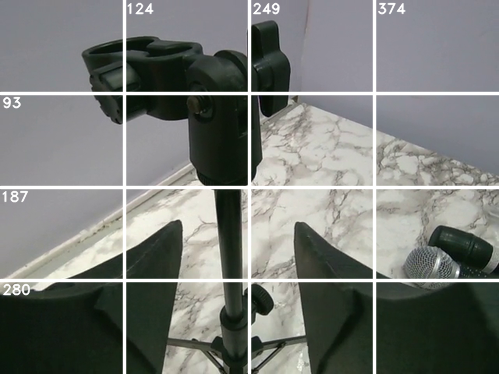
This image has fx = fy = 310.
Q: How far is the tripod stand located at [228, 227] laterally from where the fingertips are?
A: 3 millimeters left.
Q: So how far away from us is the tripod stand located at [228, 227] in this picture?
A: Roughly 123 millimeters.
